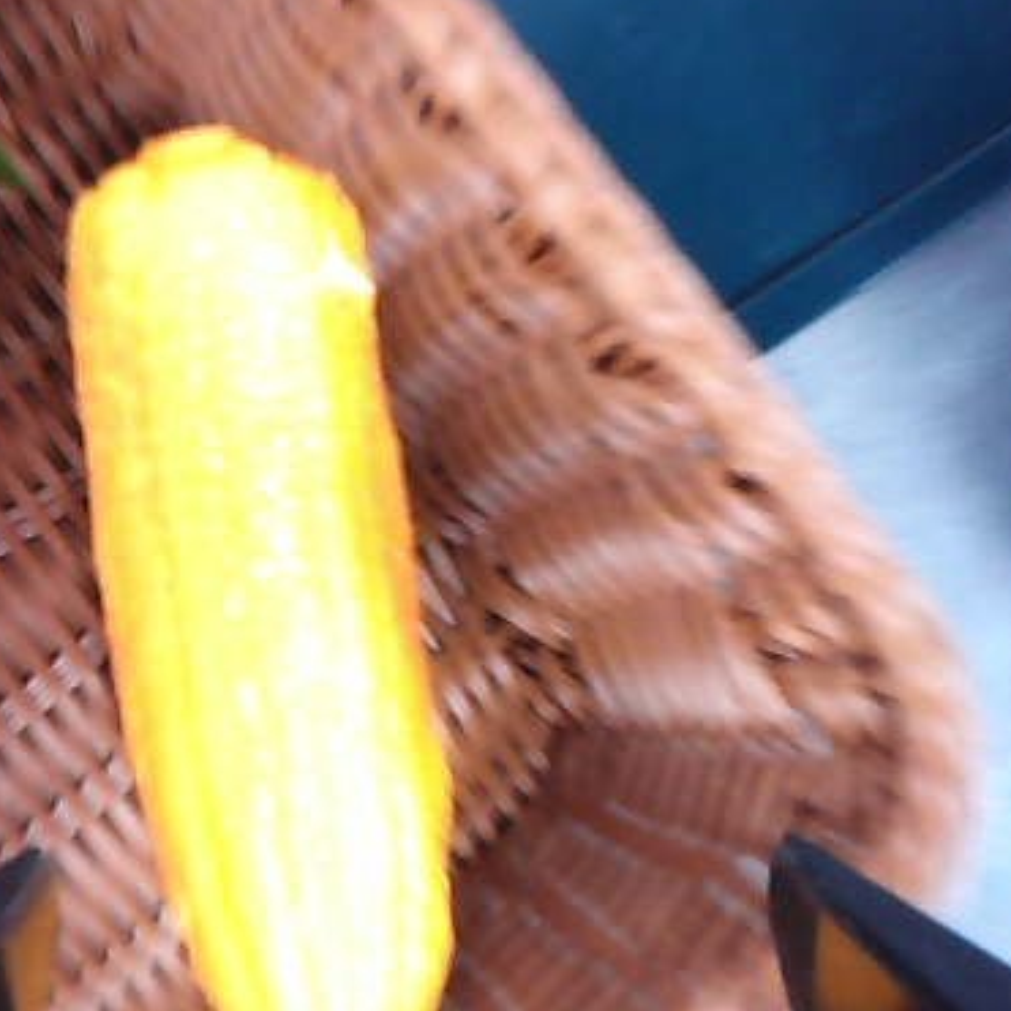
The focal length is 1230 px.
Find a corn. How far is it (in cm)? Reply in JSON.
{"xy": [254, 606], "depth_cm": 16.3}
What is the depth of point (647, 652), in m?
0.199
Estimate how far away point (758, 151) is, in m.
0.239
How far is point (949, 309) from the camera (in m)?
0.246
